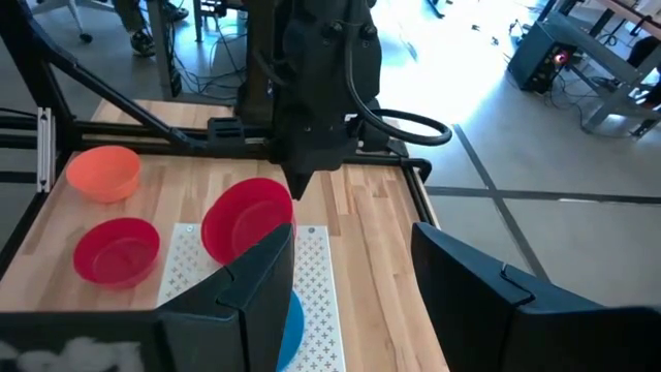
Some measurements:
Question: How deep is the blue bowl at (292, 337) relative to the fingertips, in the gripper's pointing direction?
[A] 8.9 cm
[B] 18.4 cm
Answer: [B]

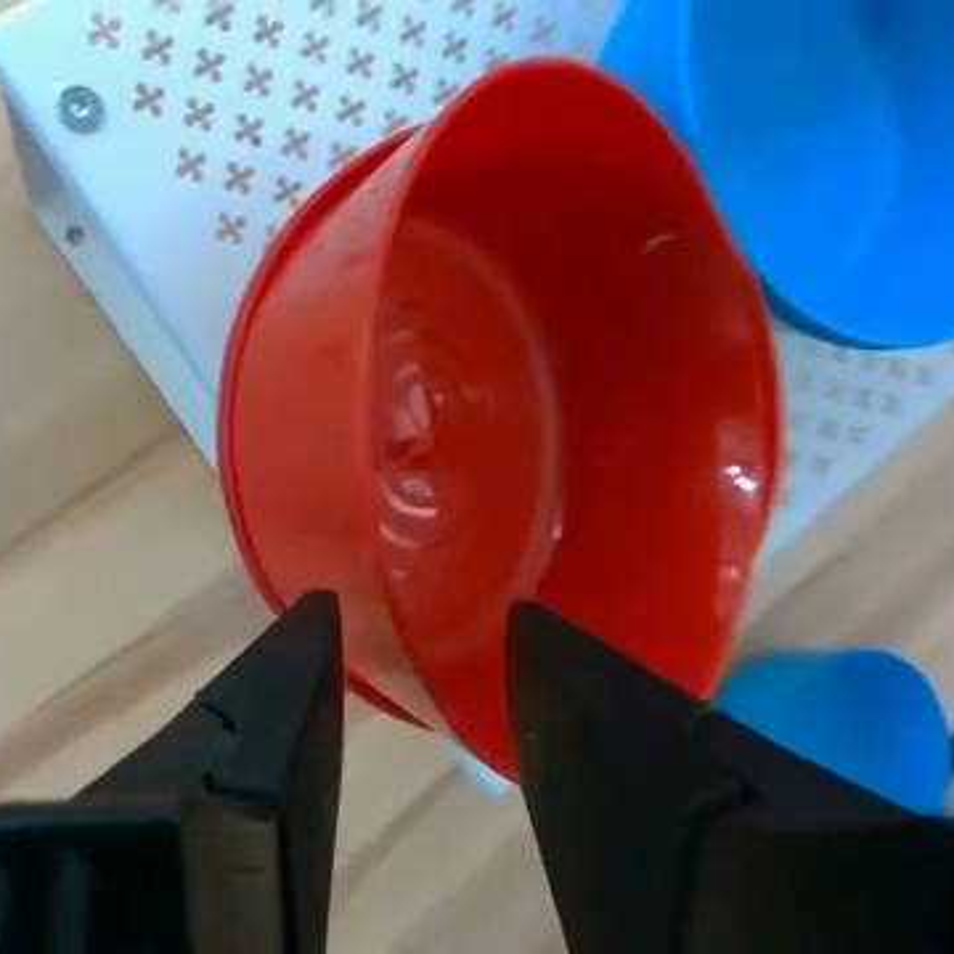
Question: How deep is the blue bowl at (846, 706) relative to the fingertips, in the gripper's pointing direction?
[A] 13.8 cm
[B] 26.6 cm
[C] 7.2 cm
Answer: [B]

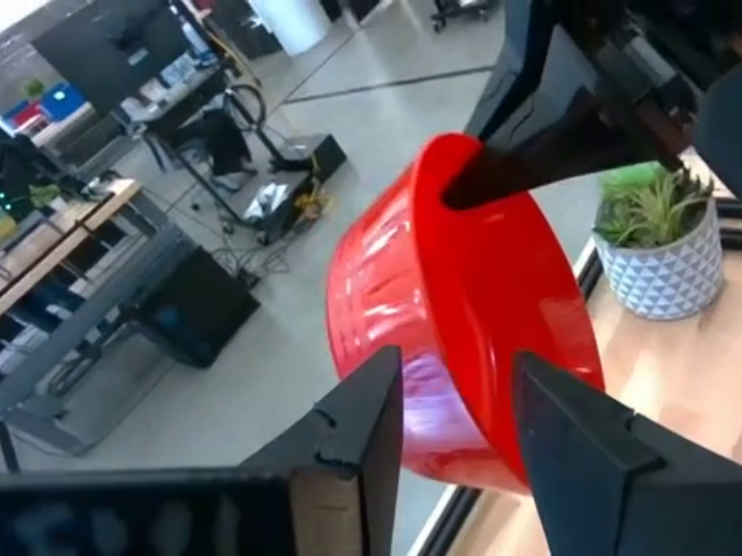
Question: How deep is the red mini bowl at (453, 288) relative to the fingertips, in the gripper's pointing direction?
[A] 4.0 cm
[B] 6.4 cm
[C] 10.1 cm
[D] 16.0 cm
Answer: [C]

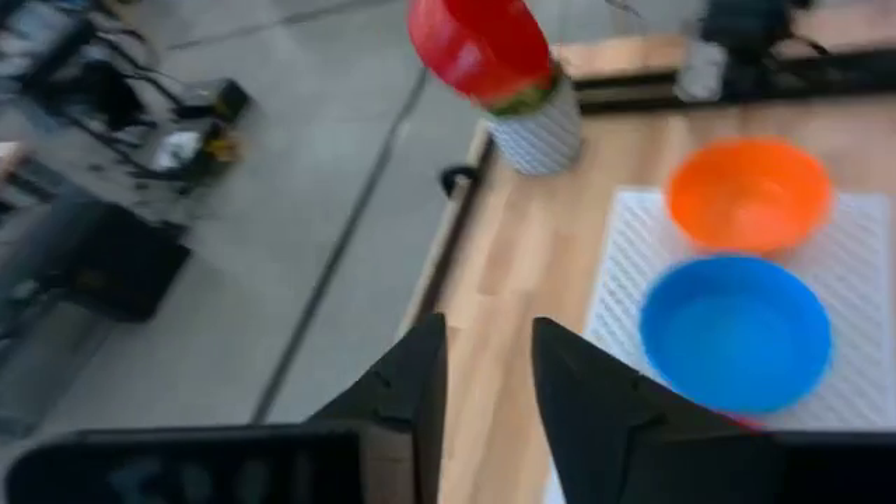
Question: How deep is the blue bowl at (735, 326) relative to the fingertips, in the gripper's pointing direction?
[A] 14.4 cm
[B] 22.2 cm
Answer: [B]

